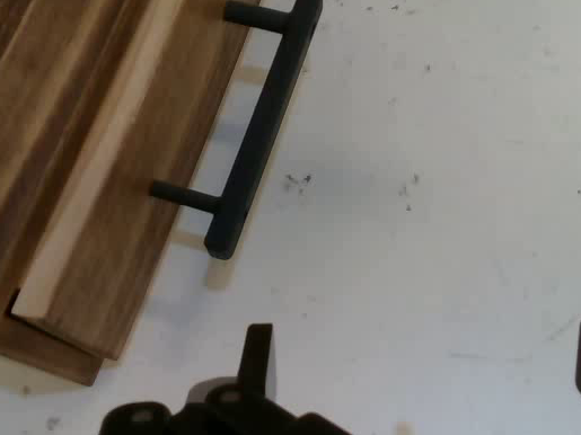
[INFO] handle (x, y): (264, 122)
